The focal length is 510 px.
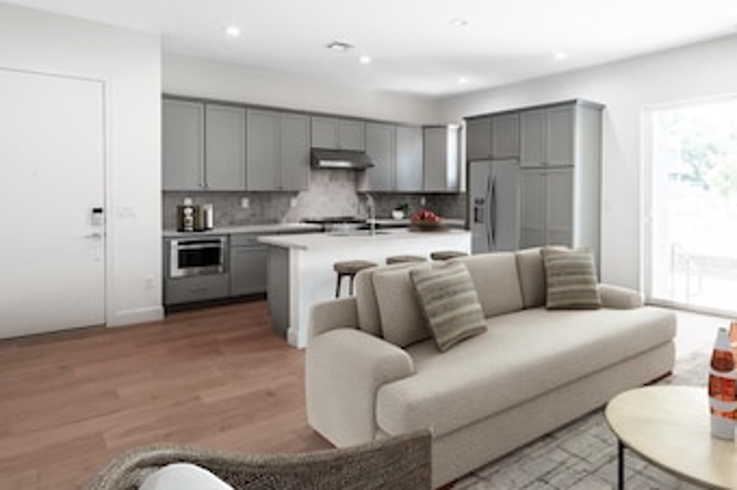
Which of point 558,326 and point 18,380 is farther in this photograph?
point 18,380

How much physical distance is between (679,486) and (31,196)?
5.11 metres

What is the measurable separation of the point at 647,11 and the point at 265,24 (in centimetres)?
338

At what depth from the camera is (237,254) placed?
6.01 meters

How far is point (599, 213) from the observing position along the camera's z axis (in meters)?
5.85

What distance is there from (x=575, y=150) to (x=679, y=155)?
1.12 meters

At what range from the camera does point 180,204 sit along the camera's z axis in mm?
6217

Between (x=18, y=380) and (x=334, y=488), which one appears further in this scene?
(x=18, y=380)

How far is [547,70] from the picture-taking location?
6.13 metres

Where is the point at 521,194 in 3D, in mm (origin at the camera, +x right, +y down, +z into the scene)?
(1971, -679, 6261)

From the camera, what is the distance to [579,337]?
2807 mm

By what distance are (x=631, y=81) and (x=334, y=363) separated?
16.1ft

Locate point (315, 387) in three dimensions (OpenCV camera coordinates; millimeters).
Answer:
(-245, 699, 2725)

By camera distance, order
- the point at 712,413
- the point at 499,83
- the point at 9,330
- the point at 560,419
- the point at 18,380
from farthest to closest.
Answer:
the point at 499,83 → the point at 9,330 → the point at 18,380 → the point at 560,419 → the point at 712,413

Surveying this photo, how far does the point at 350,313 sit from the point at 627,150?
14.3 ft

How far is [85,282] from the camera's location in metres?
5.01

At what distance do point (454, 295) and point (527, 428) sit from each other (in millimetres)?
745

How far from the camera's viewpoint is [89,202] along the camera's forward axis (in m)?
4.94

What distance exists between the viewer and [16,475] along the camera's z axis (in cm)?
265

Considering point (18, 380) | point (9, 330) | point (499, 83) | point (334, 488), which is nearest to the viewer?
point (334, 488)

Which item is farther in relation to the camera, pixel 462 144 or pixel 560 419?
pixel 462 144

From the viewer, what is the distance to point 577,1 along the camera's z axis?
3.79 meters

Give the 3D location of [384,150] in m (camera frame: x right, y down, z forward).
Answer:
(0.29, -1.44, 7.44)
